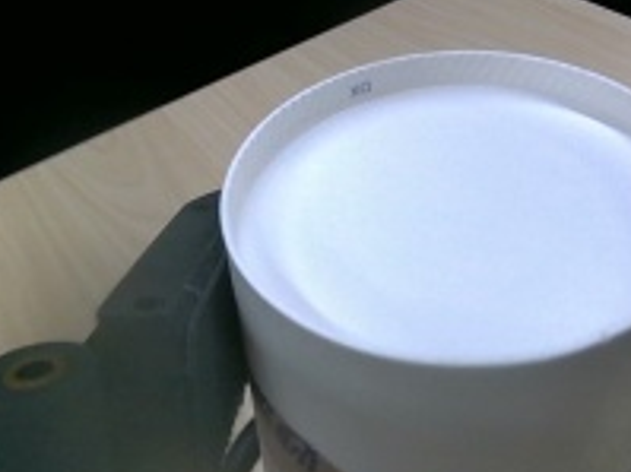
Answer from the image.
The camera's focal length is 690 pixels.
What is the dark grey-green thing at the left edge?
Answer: It looks like part of the robot's gripper.
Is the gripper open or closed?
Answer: The gripper looks open, with a white round object against its visible finger.
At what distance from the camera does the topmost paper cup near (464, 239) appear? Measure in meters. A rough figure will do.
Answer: Around 0.07 m
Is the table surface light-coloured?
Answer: Yes, the table surface is a light wood colour.
